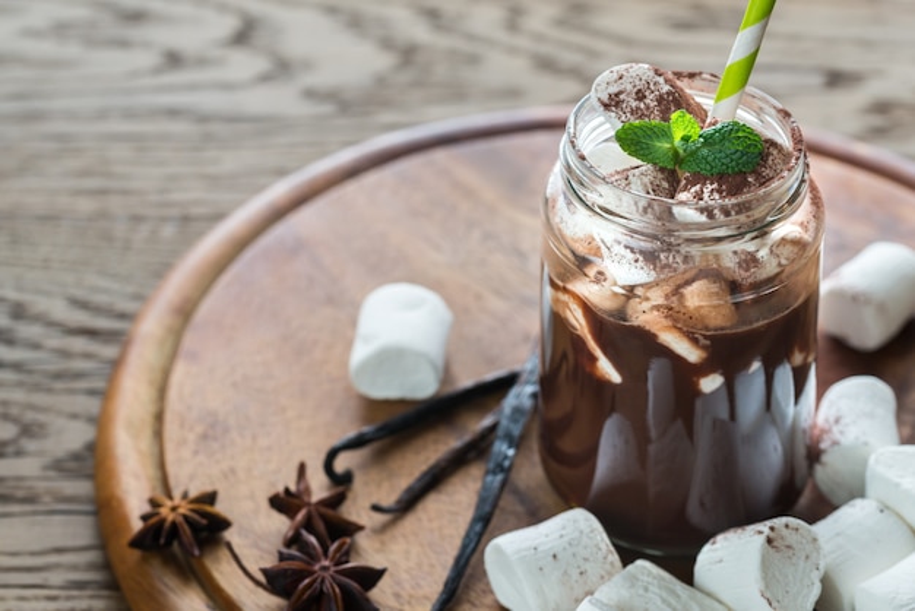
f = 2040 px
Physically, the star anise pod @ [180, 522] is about 26mm in length.
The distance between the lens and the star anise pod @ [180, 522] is 551mm.
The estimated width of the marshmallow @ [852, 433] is 23mm.
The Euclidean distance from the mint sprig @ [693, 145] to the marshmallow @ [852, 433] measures 105mm.
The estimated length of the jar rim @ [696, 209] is 58mm.
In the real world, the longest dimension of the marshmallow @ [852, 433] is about 36mm.
